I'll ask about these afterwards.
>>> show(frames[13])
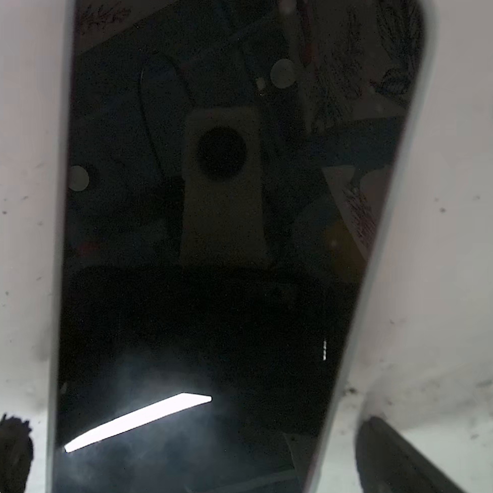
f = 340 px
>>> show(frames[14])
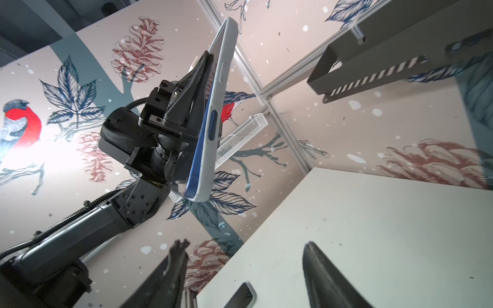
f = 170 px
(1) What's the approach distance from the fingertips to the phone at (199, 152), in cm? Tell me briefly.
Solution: Close to 5.1 centimeters.
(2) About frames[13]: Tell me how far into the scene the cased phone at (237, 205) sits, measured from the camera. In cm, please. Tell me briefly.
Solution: 8.0 centimeters from the camera.
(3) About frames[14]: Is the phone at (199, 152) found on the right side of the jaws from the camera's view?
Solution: No.
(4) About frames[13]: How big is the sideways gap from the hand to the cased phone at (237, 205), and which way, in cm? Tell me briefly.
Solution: Roughly 1.1 centimeters to the right.
